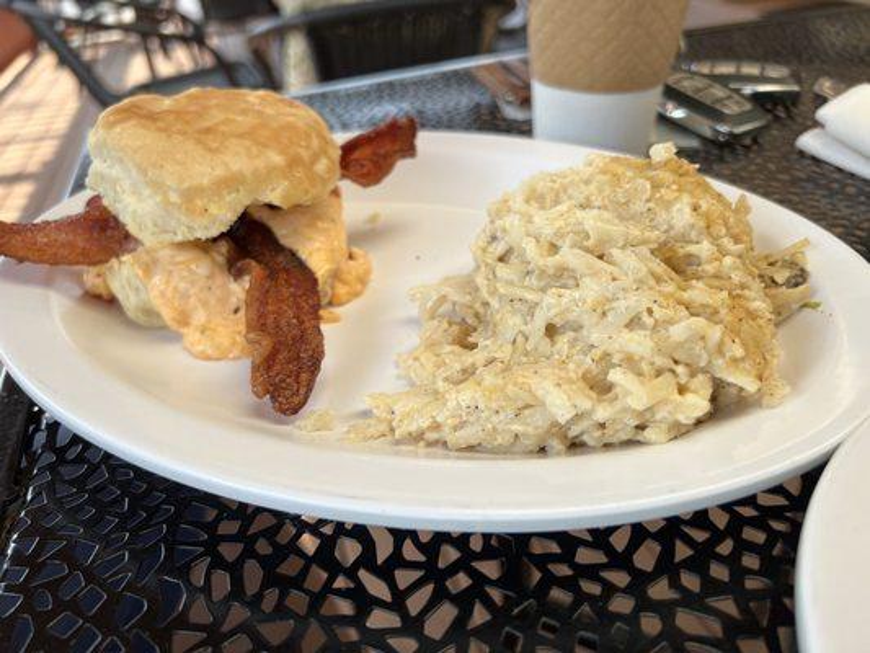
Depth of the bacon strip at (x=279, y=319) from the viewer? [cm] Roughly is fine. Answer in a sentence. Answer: The bacon strip at (x=279, y=319) has a depth from the camera of 40 centimetres.
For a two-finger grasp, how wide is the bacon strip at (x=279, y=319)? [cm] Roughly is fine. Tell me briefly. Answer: Measured across, the bacon strip at (x=279, y=319) comes to 3 centimetres.
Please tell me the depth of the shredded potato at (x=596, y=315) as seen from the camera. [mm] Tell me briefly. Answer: The shredded potato at (x=596, y=315) sits 351 millimetres from the camera.
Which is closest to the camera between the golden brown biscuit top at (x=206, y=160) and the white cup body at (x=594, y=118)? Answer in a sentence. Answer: Looking at the golden brown biscuit top at (x=206, y=160) and the white cup body at (x=594, y=118), the camera sits closer to the golden brown biscuit top.
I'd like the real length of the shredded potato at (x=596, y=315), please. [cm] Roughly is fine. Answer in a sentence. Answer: At full length, the shredded potato at (x=596, y=315) measures close to 16 centimetres.
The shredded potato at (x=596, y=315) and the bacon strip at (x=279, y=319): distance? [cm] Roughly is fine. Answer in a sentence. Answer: From the shredded potato at (x=596, y=315) to the bacon strip at (x=279, y=319) it is 11 centimetres.
